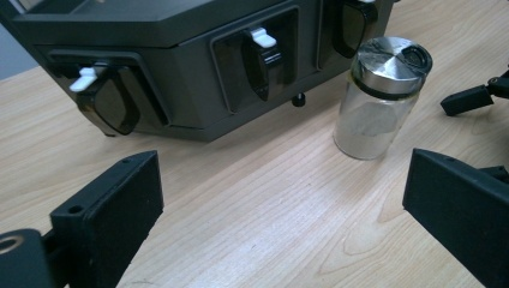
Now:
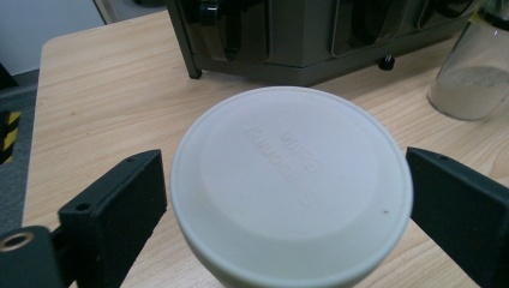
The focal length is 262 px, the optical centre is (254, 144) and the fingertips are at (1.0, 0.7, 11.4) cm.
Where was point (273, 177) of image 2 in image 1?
out of view
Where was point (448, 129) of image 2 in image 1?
[348, 171]
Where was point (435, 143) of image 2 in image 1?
[335, 189]
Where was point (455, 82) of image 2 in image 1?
[351, 126]
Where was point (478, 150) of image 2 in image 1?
[371, 193]
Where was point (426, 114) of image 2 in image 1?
[330, 156]
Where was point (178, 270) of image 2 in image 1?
out of view
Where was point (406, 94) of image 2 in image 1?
[314, 134]
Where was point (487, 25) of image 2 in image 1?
[358, 88]
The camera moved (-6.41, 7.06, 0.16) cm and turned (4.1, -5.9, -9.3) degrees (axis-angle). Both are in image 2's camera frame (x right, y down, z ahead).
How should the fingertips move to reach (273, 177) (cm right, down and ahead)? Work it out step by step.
In image 1: out of view, so can't triangulate
Depth by eye ≈ 7.3 cm
Right of the camera = (x - centre x) × depth / focal length = (273 - 254) × 7.3 / 262 = 0.5 cm
Down from the camera = (y - centre y) × depth / focal length = (177 - 144) × 7.3 / 262 = 0.9 cm
From the fingertips = (right, down, depth) - fingertips = (0.5, 0.9, 7.3) - (1.0, 0.7, 11.4) = (-0.5, 0.2, -4.1) cm
Is that point where the fingertips would close? maybe
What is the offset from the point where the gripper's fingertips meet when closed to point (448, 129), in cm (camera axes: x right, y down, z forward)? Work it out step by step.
In image 1: (348, 171)
Lens distortion: small
Corrected for the turn = (348, 171) rotated by (-4.1, 5.9, 9.3) degrees = (373, 210)
Parallax in y = 210 - 129 = 81 px
Pixels from centre = 210 - 144 = 66 px
Depth = (focal length × move down - pixels from centre × move ahead) / parallax = (262 × 7.06 - 66 × 0.16) / 81 = (1849.72 - 10.56) / 81 = 1839.16 / 81 = 22.7 cm
Right of the camera ≈ 17.0 cm
Down from the camera ≈ -1.4 cm
From the fingertips = (right, down, depth) - fingertips = (17.0, -1.4, 22.7) - (1.0, 0.7, 11.4) = (16.0, -2.1, 11.3) cm
Is that point where the fingertips would close? no
